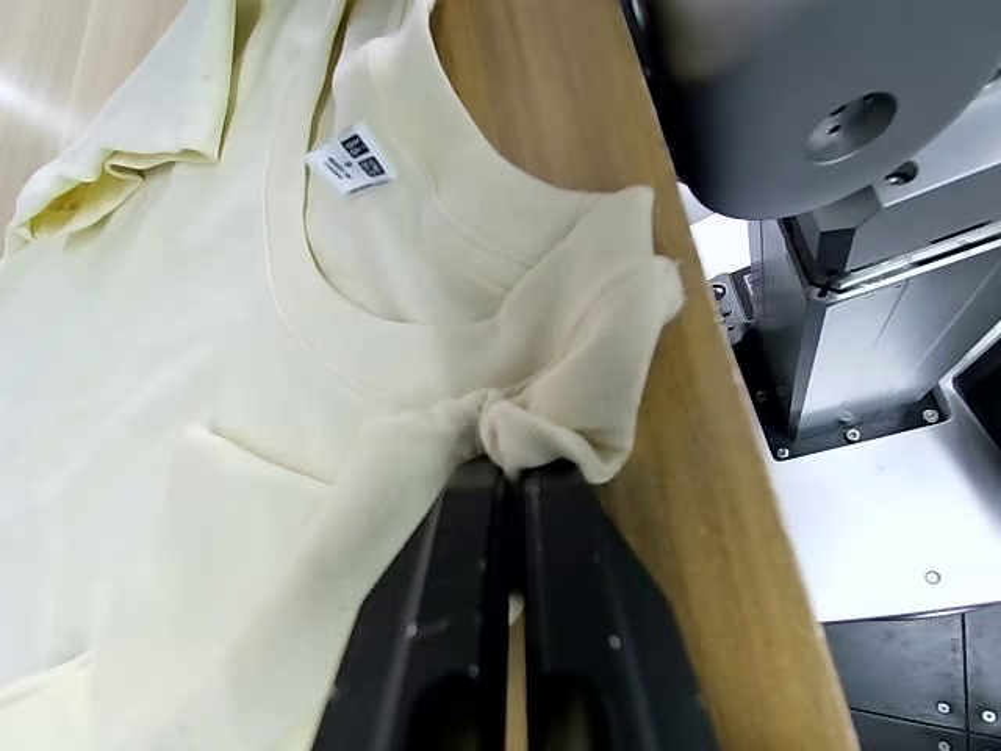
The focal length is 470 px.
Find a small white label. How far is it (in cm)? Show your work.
Location: (346, 161)
Edge pixels: (335, 139), (364, 188)
Size in the image = sqrt((364 - 335)^2 + (188 - 139)^2) = 57 px
True size ≈ 1.7 cm
Distance = focal length * true size / size in the image = 470 * 1.7 / 57 = 14.0 cm
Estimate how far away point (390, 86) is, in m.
0.13
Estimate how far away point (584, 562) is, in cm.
6.3
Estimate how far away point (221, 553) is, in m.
0.14
